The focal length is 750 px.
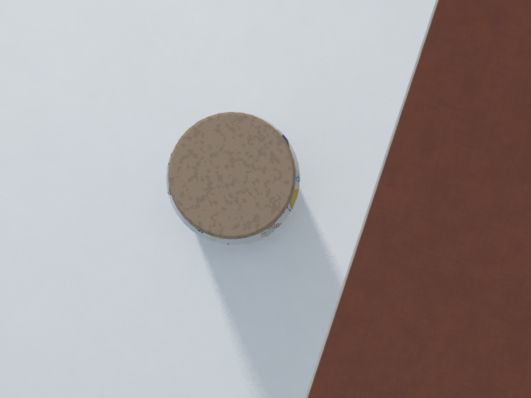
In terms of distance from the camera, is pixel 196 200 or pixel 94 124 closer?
pixel 196 200

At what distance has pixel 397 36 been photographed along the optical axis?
58.5cm

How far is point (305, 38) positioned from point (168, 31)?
0.107 metres

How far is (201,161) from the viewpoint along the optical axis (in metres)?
0.465

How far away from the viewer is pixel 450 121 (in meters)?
1.436

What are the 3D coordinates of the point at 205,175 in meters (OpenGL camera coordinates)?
(-0.037, 0.015, -0.464)

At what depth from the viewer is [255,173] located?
0.464 meters

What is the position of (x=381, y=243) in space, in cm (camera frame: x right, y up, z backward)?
(22.1, -8.5, -142.2)

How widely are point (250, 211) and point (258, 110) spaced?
0.463 feet

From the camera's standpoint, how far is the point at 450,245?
1422 mm

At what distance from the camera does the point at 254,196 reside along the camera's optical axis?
46.3cm

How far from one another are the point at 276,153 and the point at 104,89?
18.6 cm

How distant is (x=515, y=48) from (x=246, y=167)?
44.57 inches

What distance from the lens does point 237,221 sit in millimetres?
462

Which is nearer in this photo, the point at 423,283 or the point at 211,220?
the point at 211,220

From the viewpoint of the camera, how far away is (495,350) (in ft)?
4.628

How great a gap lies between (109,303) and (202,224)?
15.0 cm

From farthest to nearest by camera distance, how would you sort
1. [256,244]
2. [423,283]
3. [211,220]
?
[423,283]
[256,244]
[211,220]

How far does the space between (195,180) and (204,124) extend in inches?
1.39

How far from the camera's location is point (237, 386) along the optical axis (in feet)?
1.865

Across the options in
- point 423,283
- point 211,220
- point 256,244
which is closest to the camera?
point 211,220

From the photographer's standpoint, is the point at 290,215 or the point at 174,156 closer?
the point at 174,156

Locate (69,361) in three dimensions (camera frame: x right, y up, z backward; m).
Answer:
(-0.150, -0.124, -0.569)
